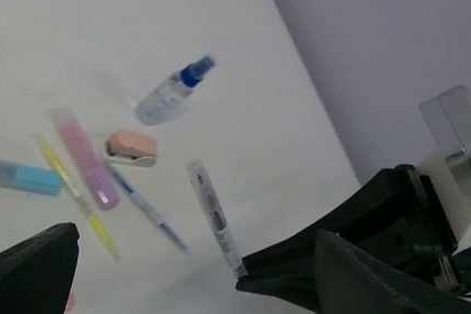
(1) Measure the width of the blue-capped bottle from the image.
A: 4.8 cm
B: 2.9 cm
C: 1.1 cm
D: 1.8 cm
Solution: B
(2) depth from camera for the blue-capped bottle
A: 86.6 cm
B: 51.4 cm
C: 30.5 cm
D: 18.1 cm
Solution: B
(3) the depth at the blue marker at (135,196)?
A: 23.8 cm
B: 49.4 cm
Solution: B
